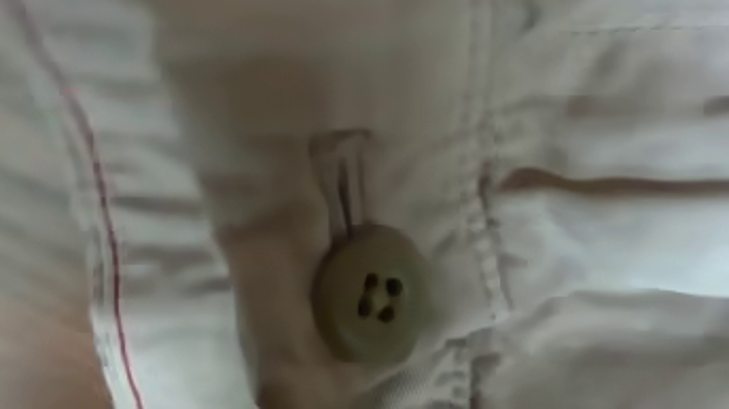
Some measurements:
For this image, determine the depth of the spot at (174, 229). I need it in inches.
That's 5.3 inches.
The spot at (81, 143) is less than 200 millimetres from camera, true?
Yes
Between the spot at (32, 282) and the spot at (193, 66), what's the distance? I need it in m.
roughly 0.060 metres
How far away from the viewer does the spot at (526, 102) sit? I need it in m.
It's 0.136 metres away.
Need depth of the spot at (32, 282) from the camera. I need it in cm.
The camera is 14.0 centimetres from the spot at (32, 282).
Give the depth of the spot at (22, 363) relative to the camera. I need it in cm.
About 15.4 centimetres.
